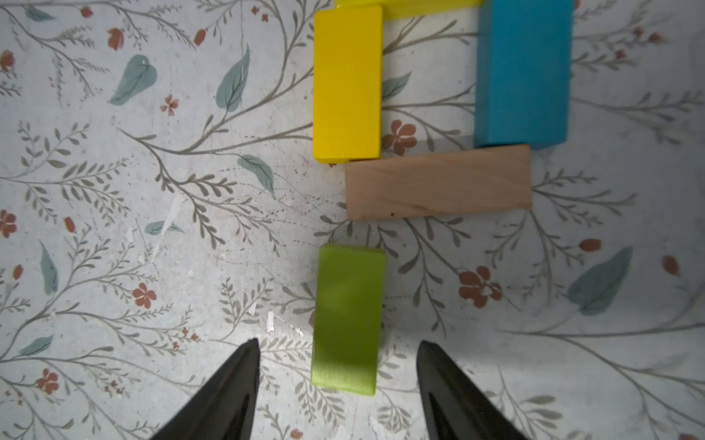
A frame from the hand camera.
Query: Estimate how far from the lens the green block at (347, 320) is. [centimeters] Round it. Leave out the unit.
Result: 11
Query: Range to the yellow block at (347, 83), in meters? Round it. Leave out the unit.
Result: 0.11
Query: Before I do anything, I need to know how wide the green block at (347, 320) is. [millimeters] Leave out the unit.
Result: 30
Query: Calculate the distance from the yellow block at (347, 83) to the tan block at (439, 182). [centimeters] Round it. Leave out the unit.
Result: 6
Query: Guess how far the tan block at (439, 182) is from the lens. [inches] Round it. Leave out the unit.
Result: 4
